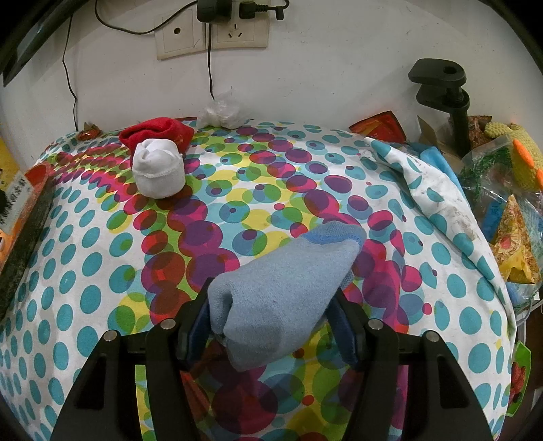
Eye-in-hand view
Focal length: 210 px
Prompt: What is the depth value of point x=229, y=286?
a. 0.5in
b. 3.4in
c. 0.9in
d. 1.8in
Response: b. 3.4in

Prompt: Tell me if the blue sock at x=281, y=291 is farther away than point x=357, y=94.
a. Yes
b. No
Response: b. No

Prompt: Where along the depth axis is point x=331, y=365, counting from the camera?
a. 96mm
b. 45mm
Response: a. 96mm

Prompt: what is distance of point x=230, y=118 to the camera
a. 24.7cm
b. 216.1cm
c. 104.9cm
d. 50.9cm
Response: a. 24.7cm

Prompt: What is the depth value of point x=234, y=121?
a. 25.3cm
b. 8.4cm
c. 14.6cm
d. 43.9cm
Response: a. 25.3cm

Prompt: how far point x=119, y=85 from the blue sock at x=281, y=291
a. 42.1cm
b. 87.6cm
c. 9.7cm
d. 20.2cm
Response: a. 42.1cm

